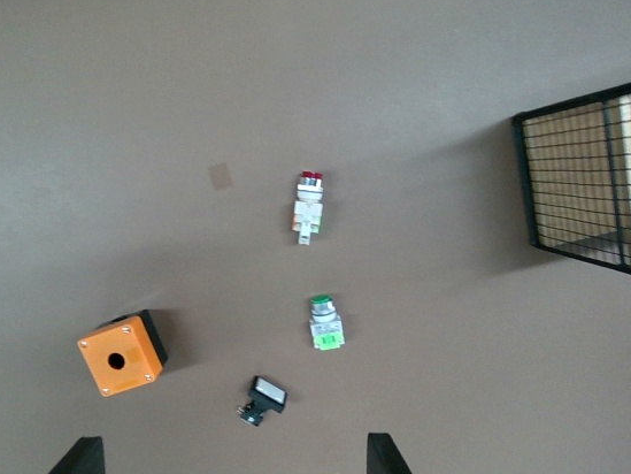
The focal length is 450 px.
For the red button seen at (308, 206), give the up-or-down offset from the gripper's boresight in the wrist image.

Up: 111 mm.

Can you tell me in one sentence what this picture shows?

Looking down on a plain grey-brown surface, you can see a few small electrical-looking parts, an orange and black box with a hole in it, and part of a black wire mesh basket at the right edge.

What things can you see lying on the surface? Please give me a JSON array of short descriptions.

["orange and black box with a hole", "white part with a red top", "light-coloured part with a green top", "small black part with a pale face", "black wire mesh basket"]

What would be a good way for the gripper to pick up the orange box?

Grip it by two opposite sides.

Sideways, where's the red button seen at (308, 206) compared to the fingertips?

Right: 57 mm.

